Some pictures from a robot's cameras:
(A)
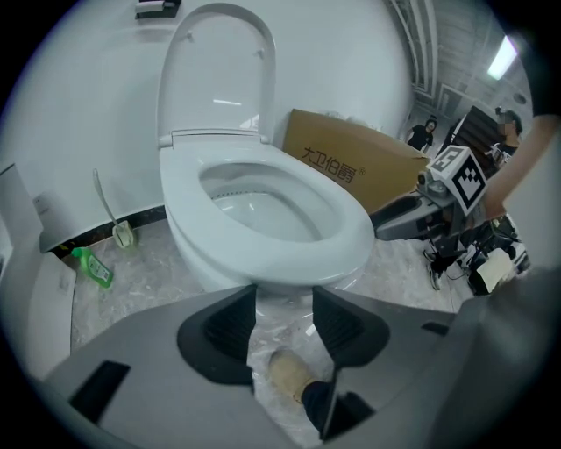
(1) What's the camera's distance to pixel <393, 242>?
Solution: 98.8 cm
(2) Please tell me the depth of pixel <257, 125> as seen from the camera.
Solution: 43.2 cm
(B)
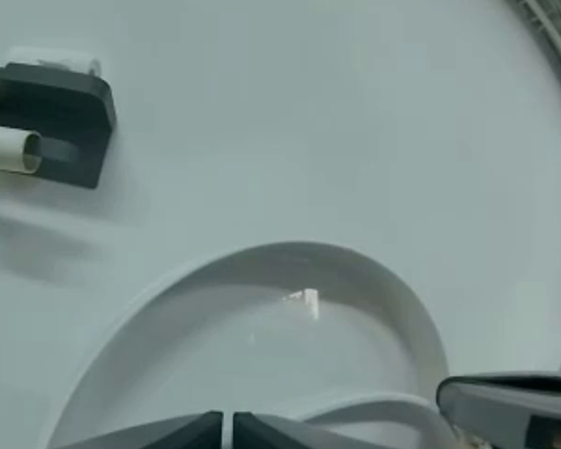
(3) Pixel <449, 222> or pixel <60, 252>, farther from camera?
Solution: pixel <449, 222>
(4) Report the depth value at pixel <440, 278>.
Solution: 56.5 cm
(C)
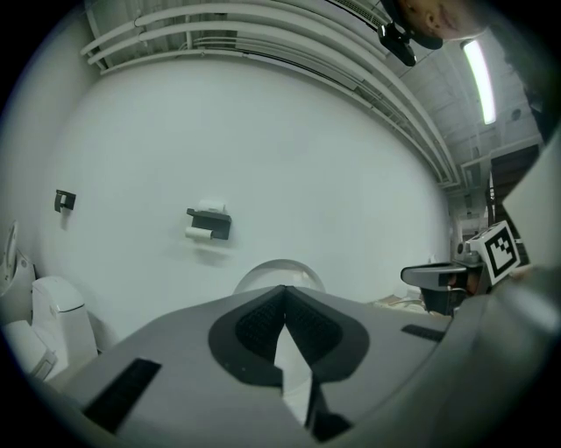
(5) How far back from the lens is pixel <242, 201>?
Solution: 58.9 cm
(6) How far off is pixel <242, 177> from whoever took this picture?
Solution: 60.0 cm
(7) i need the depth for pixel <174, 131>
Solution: 50.6 cm
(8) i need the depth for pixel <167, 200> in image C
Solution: 48.3 cm
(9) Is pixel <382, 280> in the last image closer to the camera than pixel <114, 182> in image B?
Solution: no
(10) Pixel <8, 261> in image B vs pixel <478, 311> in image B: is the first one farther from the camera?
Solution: no
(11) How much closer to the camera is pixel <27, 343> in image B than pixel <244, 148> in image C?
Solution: 38.3 cm
